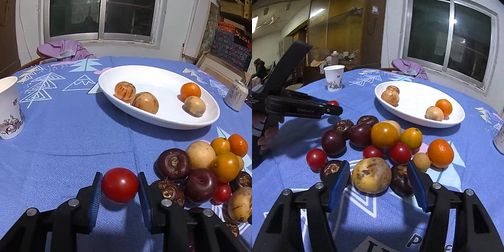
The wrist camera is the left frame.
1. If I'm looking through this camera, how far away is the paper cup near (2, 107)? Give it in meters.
Approximately 0.137 meters
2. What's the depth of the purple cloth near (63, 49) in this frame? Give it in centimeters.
Approximately 78.3 centimeters
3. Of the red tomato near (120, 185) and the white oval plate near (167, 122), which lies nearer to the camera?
The red tomato
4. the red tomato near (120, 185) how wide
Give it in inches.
Approximately 1.2 inches
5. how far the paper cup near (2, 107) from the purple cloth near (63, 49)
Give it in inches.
Approximately 36.4 inches
